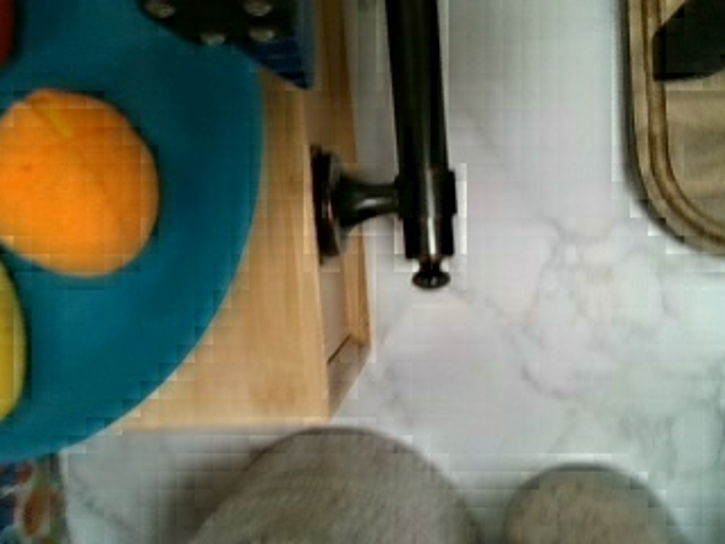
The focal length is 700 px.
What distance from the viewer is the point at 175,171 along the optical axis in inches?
9.91

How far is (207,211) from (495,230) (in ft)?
0.595

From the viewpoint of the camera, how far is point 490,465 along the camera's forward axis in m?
0.389

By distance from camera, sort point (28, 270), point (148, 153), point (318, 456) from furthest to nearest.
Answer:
point (318, 456) → point (28, 270) → point (148, 153)

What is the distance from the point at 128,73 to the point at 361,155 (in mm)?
150

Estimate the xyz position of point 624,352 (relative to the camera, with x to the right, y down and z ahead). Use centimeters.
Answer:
(13.7, 4.2, 37.1)

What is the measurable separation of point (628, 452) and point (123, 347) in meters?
0.267

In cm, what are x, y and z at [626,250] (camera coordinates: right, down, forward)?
(13.6, -1.1, 36.5)

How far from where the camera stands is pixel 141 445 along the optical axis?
419 millimetres

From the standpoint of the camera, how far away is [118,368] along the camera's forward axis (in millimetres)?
255

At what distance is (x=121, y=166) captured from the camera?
0.721 ft

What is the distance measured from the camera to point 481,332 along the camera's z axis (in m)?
0.382

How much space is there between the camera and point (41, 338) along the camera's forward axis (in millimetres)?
270

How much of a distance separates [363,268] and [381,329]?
38 millimetres

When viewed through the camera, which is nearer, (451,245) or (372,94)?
(451,245)

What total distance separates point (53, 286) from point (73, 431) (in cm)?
5.6

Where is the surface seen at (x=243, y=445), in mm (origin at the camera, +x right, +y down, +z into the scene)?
(-70, 101, 409)

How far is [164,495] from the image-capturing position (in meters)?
0.420

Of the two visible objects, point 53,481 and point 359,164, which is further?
point 53,481

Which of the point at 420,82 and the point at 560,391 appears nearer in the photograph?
the point at 420,82

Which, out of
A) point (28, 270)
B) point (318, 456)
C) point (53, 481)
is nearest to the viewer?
point (28, 270)

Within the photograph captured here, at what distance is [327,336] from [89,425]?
0.103 metres

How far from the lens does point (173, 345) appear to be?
0.806 ft
